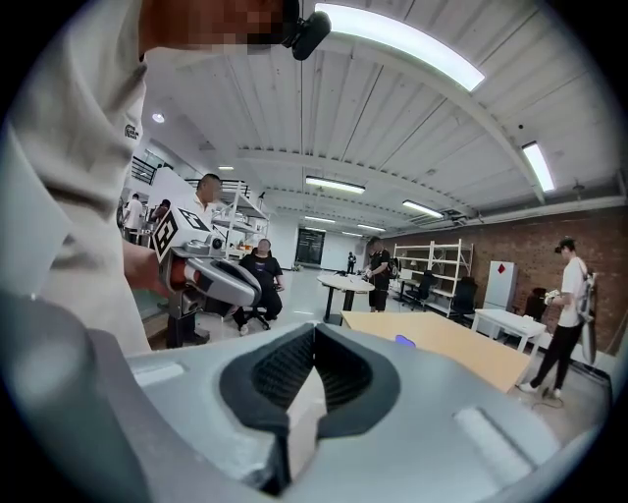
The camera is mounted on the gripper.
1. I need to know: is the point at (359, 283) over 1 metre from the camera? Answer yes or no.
Yes
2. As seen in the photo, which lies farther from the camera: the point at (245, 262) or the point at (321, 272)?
The point at (321, 272)
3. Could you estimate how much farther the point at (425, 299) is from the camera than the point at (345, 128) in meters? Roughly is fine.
1.9 metres
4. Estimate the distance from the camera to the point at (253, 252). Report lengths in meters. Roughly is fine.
2.3 metres
